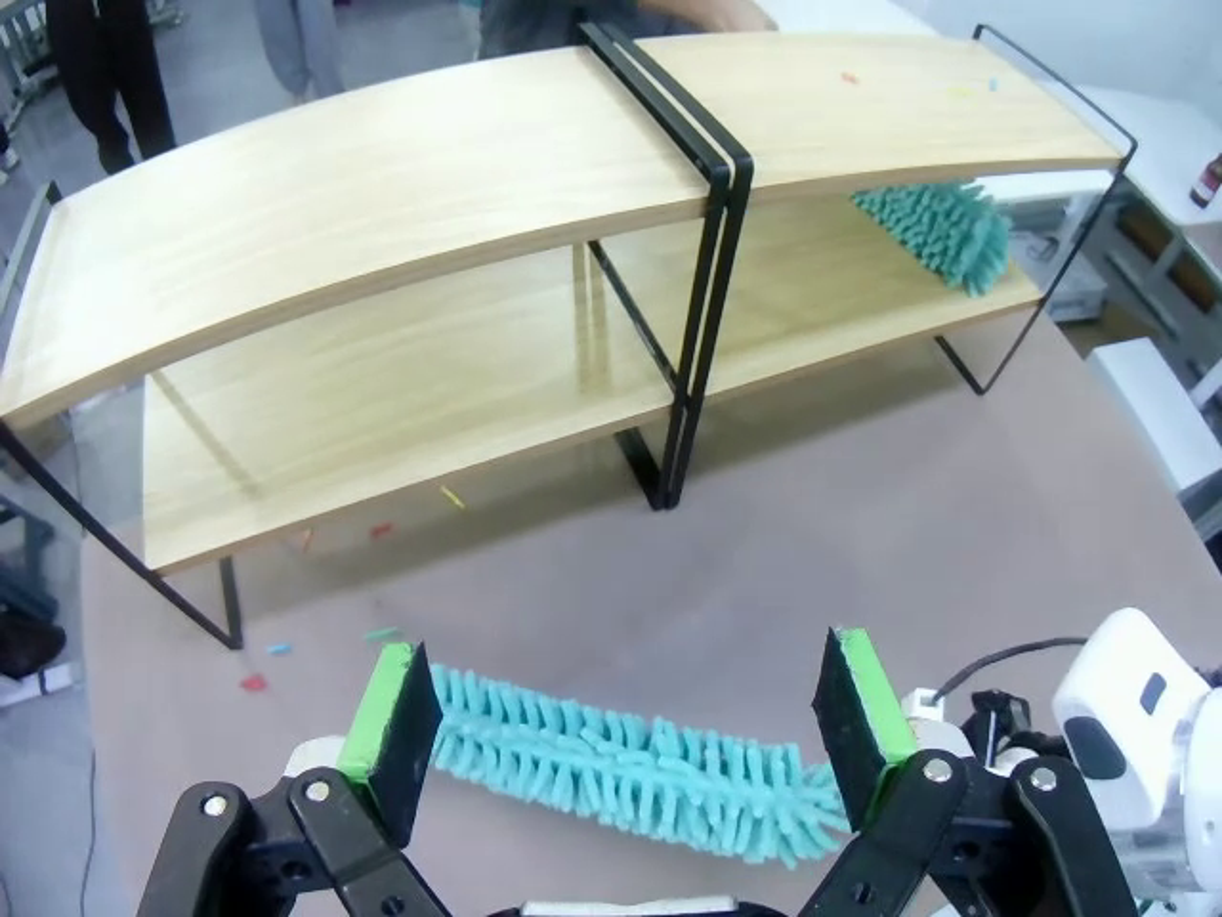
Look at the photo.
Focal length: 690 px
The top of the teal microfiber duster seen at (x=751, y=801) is 160 mm above the table.
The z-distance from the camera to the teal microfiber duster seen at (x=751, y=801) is 355 mm.
